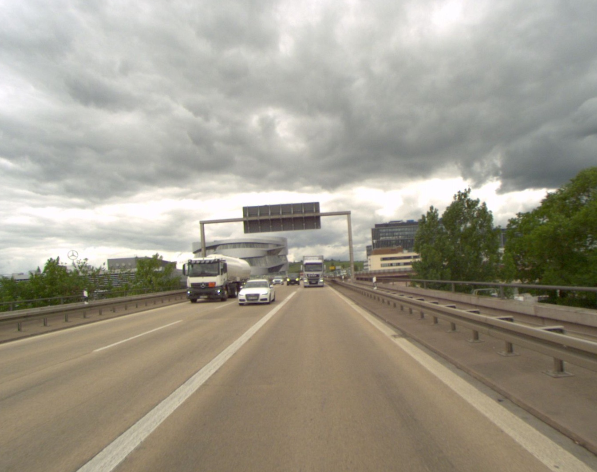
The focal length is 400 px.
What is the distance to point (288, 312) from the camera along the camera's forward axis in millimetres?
17755

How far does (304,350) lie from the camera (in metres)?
8.84

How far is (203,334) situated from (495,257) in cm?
3039

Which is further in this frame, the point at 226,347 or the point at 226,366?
the point at 226,347

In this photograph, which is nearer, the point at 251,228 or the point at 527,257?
the point at 251,228

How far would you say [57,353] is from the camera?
1031 cm

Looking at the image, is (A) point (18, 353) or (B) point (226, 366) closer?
(B) point (226, 366)

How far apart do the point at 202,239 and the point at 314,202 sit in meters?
12.2

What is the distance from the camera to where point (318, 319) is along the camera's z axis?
47.3ft

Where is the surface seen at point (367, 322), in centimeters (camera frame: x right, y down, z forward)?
(228, 282, 1290)

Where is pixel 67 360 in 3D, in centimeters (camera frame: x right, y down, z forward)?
(-534, 289, 930)

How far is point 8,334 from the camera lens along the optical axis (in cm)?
1427

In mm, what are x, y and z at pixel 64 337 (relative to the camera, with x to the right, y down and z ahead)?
(-7732, 3378, 13367)

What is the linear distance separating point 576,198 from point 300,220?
33188 millimetres

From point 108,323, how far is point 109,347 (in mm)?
7122

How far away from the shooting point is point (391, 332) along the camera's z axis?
411 inches

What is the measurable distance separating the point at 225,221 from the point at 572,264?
3651 cm

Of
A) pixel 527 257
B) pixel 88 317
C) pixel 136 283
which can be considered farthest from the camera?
pixel 527 257

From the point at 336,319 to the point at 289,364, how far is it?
687 cm

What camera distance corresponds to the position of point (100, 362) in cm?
871

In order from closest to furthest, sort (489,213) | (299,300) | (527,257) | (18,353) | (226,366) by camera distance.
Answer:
(226,366), (18,353), (299,300), (489,213), (527,257)

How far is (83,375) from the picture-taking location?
298 inches

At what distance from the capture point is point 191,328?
543 inches
